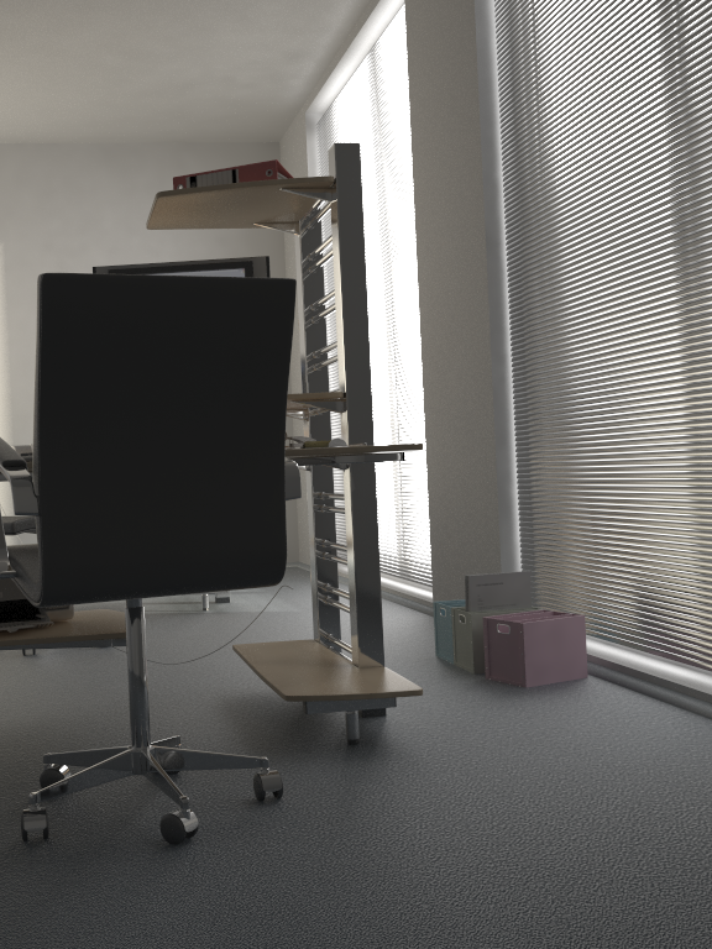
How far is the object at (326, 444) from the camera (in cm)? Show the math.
Endpoints: (301, 444), (347, 442)
Actual size ≈ 11.8 cm
Size in the image = √((347 − 301)² + (444 − 442)²) = 46 px
Focal length ≈ 1100 px
Distance = focal length × actual size / size in the image = 1100 × 11.8 / 46 = 282.2 cm
